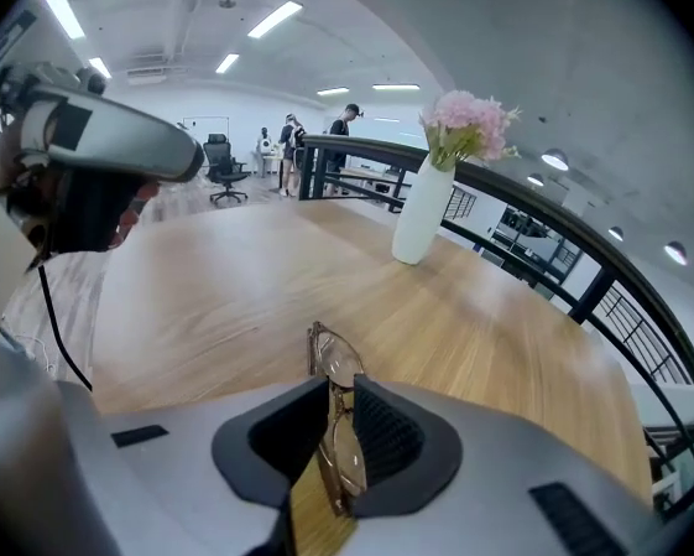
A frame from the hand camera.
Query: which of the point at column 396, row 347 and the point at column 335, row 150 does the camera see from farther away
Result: the point at column 335, row 150
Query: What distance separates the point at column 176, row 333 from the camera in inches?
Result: 5.4 inches
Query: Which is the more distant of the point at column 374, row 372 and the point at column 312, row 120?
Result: the point at column 312, row 120
